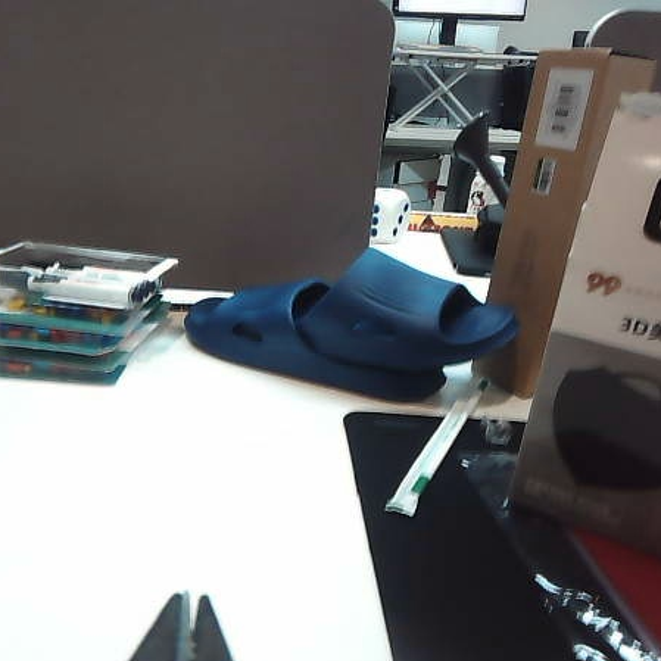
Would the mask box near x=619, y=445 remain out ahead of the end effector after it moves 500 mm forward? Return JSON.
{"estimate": false}
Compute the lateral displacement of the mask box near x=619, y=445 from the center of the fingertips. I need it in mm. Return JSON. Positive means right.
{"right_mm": 213}
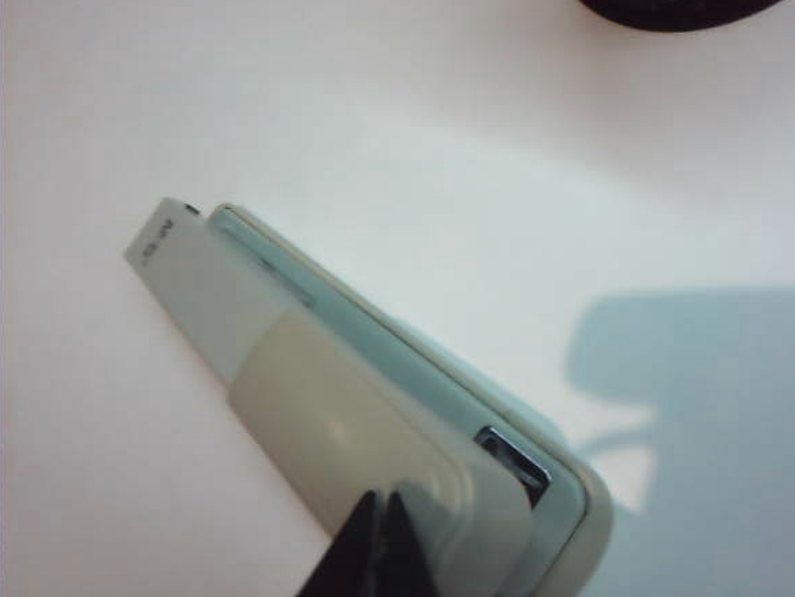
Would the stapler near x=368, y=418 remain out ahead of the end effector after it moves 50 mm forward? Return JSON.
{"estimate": false}
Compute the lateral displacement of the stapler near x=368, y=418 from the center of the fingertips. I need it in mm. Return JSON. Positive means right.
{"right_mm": -5}
